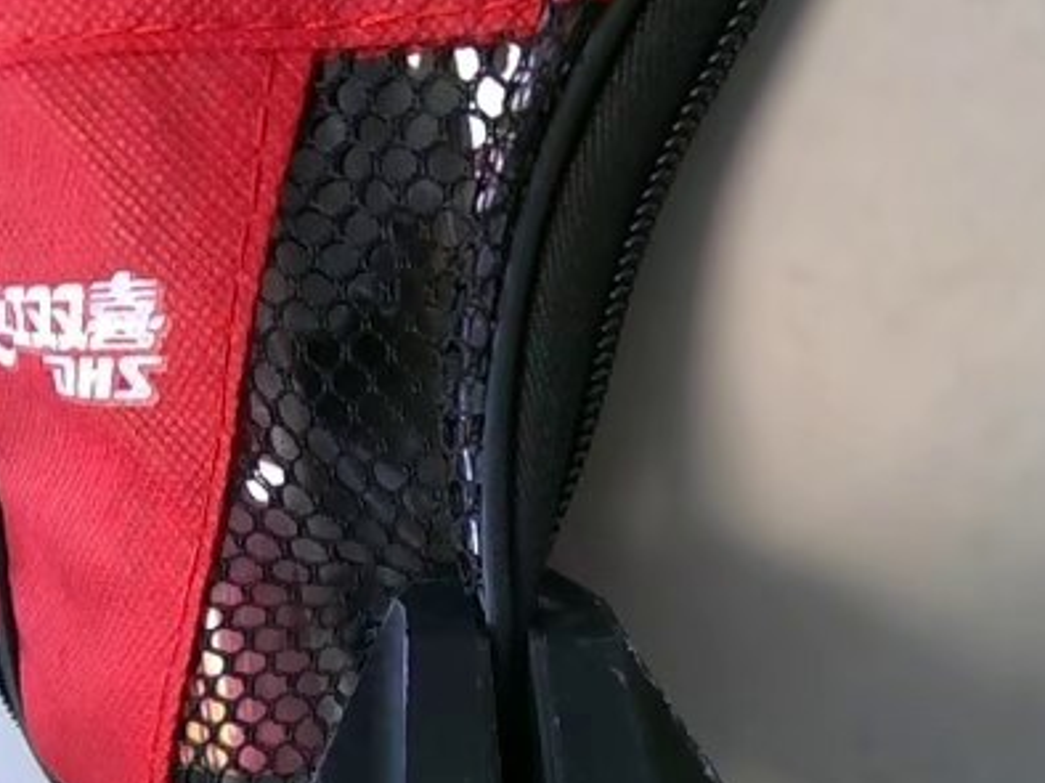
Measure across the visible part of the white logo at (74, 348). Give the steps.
True span ~ 1.5 cm
Opposite edges: (74, 285), (74, 399)
Apparent span = 399 - 285 = 114 px
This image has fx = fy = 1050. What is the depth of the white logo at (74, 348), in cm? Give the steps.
Distance from the camera = focal length * true span / apparent span = 1050 * 1.5 / 114 = 13.8 cm
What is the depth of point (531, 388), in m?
0.105
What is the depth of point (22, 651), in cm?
16.7
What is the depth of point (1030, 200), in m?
0.093
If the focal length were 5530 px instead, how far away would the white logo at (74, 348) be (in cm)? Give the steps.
Distance from the camera = focal length * true span / apparent span = 5530 * 1.5 / 114 = 72.8 cm
